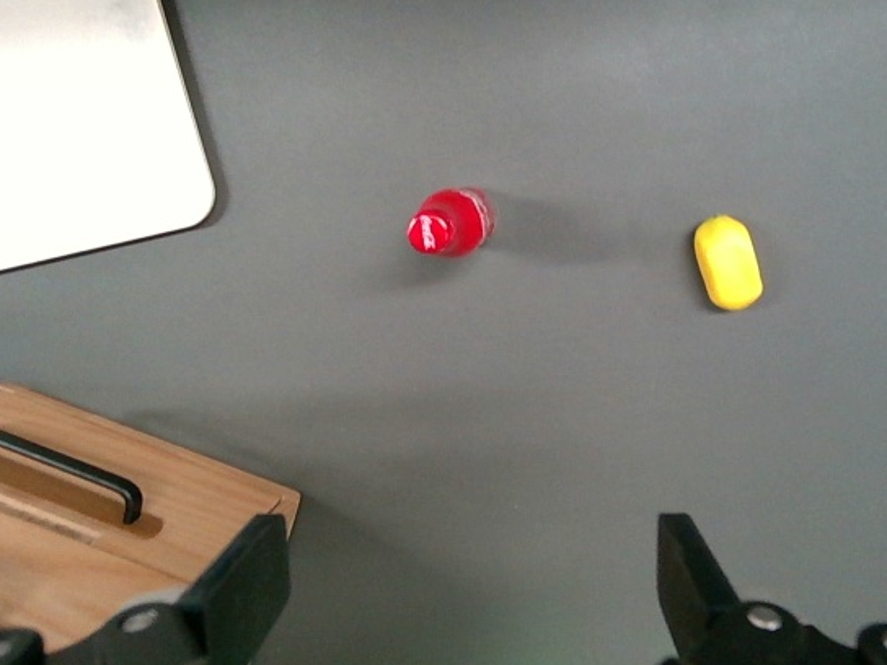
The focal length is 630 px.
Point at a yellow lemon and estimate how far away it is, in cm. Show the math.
Location: (728, 263)
Endpoints: (715, 218), (741, 310)
Size in pixels = sqrt((741 - 715)^2 + (310 - 218)^2) = 96 px
Physical size: about 8.2 cm
Depth = focal length * physical size / size in pixels = 630 * 8.2 / 96 = 53.8 cm
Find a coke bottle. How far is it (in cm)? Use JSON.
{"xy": [452, 224], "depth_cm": 40.8}
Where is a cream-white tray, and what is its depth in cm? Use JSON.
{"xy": [79, 92], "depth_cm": 58.1}
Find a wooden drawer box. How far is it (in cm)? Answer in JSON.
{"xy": [88, 507], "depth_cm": 51.1}
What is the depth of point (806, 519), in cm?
60.1
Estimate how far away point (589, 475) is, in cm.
61.2
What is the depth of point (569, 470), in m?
0.613
